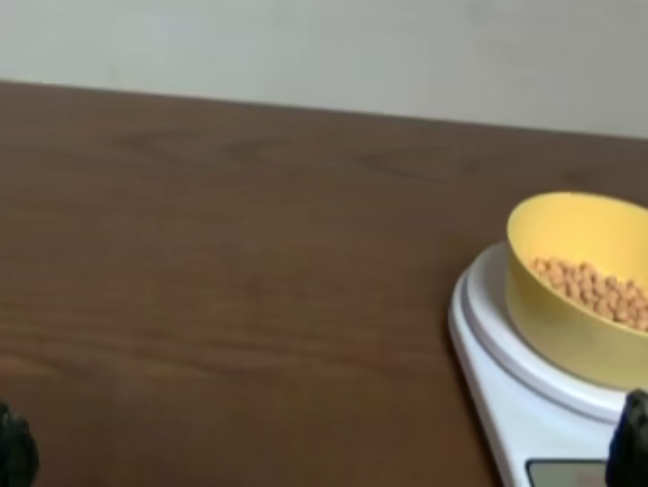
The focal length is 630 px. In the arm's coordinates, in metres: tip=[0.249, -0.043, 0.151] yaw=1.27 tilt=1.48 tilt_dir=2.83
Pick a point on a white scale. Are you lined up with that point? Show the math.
White scale: at (548, 412)
Going straight down, the gripper lands: below the image
Gap right in the image: about 0.127 m
Gap up in the image: about 0.143 m
Image right, in the arm's axes = (cos(yaw), sin(yaw)) = (cos(1.27), sin(1.27)) = (0.296, 0.955)
Image up, in the arm's axes = (-sin(yaw), cos(yaw)) = (-0.955, 0.296)
Move = gap right * image right + gap up * image up = 0.127 * (0.296, 0.955) + 0.143 * (-0.955, 0.296) = (-0.099, 0.164) m
Goal = tip + move = (0.249, -0.043) + (-0.099, 0.164) = (0.150, 0.121) m
Length of the move = sqrt((-0.099)^2 + 0.164^2) = 0.192 m
Lined up (within 0.02 m)? 0.192 >= 0.02, so no
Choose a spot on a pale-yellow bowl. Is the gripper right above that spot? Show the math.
Pale-yellow bowl: at (590, 227)
Going straight down, the gripper lands: below the image
Gap right in the image: about 0.169 m
Gap up in the image: about 0.246 m
Image right, in the arm's axes = (cos(yaw), sin(yaw)) = (cos(1.27), sin(1.27)) = (0.296, 0.955)
Image up, in the arm's axes = (-sin(yaw), cos(yaw)) = (-0.955, 0.296)
Move = gap right * image right + gap up * image up = 0.169 * (0.296, 0.955) + 0.246 * (-0.955, 0.296) = (-0.185, 0.234) m
Goal = tip + move = (0.249, -0.043) + (-0.185, 0.234) = (0.064, 0.191) m
Length of the move = sqrt((-0.185)^2 + 0.234^2) = 0.298 m
Lined up (within 0.02 m)? 0.298 >= 0.02, so no
